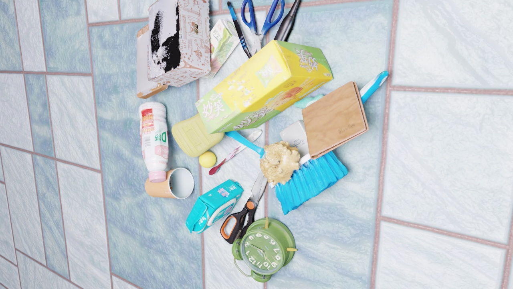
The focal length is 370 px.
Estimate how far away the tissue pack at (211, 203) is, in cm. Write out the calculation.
Edge pixels: (185, 225), (242, 187)
True size across the line of sight: about 15.1 cm
Size in the image = sqrt((242 - 185)^2 + (225 - 187)^2) = 69 px
Depth = focal length * true size / size in the image = 370 * 15.1 / 69 = 81.0 cm
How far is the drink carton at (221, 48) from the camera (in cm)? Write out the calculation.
Edge pixels: (221, 19), (212, 77)
True size across the line of sight: about 12.8 cm
Size in the image = sqrt((221 - 212)^2 + (77 - 19)^2) = 59 px
Depth = focal length * true size / size in the image = 370 * 12.8 / 59 = 80.3 cm
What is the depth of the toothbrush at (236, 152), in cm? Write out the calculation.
Edge pixels: (209, 174), (261, 129)
True size across the line of sight: about 15.7 cm
Size in the image = sqrt((261 - 209)^2 + (174 - 129)^2) = 69 px
Depth = focal length * true size / size in the image = 370 * 15.7 / 69 = 84.2 cm
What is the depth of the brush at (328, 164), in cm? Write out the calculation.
Edge pixels: (386, 71), (285, 214)
True size across the line of sight: about 31.5 cm
Size in the image = sqrt((386 - 285)^2 + (214 - 71)^2) = 175 px
Depth = focal length * true size / size in the image = 370 * 31.5 / 175 = 66.6 cm
